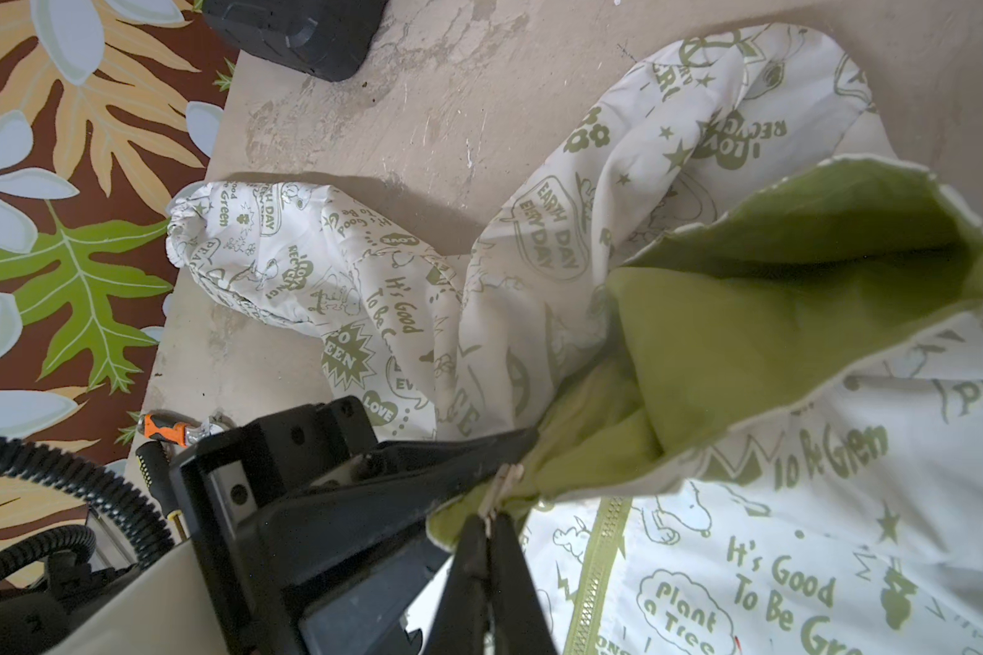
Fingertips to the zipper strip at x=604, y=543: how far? 192 mm
